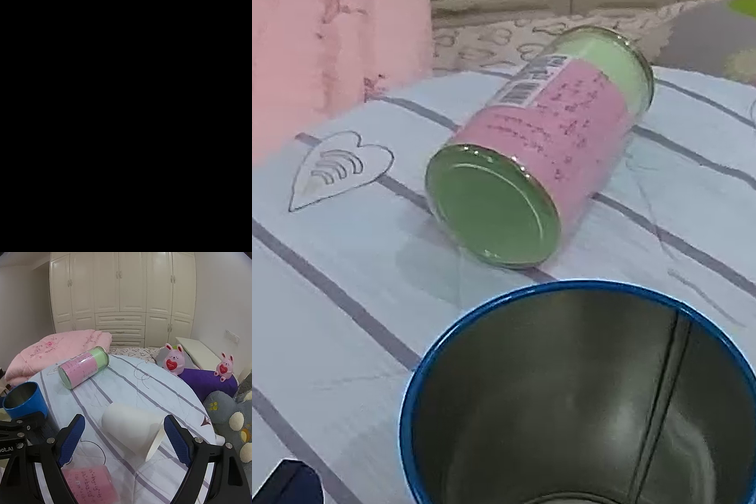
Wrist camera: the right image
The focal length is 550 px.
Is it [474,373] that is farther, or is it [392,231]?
[392,231]

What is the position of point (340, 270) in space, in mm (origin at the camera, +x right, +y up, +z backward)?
(-79, -8, -259)

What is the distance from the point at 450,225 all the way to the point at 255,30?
911 mm

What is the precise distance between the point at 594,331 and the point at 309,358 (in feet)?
0.498

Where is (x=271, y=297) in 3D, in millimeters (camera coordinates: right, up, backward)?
(-113, -20, -250)

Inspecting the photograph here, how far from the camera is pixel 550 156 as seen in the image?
0.222 meters

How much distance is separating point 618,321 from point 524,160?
0.366 feet

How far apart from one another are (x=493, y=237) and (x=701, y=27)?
107.8cm

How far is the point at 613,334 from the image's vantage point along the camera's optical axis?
0.119 m

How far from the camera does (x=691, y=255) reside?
0.255 metres

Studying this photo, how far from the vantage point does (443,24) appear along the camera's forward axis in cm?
176.6

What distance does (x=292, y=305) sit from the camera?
24.7 cm

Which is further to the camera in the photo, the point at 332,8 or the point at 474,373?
the point at 332,8

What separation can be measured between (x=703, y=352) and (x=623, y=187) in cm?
19.4

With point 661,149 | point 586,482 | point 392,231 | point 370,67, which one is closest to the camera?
point 586,482

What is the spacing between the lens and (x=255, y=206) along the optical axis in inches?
11.81

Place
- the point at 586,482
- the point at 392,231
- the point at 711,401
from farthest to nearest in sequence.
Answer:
the point at 392,231, the point at 586,482, the point at 711,401

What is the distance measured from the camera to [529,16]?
1830 millimetres

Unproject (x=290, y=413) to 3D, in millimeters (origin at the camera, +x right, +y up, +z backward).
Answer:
(-88, -64, -208)

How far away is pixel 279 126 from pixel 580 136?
1.973 ft

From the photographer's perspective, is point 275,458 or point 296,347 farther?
point 296,347

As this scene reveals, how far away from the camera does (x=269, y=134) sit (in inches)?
27.45

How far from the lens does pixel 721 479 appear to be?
0.334 ft
